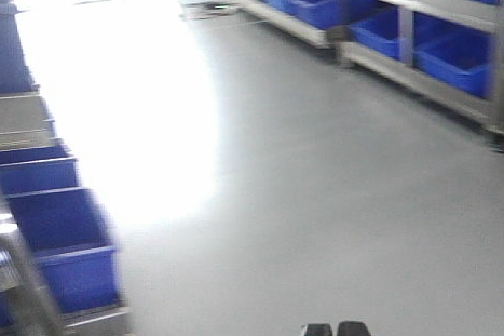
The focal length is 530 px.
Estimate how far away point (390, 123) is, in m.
2.70
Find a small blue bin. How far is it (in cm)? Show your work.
Pixel: (39, 175)
Edges: (33, 161), (37, 190)
Size in the image = √((37 − 33)² + (190 − 161)²) = 29 px
Actual size ≈ 8.2 cm
Distance from the camera = focal length × actual size / size in the image = 530 × 8.2 / 29 = 149.9 cm
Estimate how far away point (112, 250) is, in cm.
121.8
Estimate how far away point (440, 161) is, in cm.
233.7
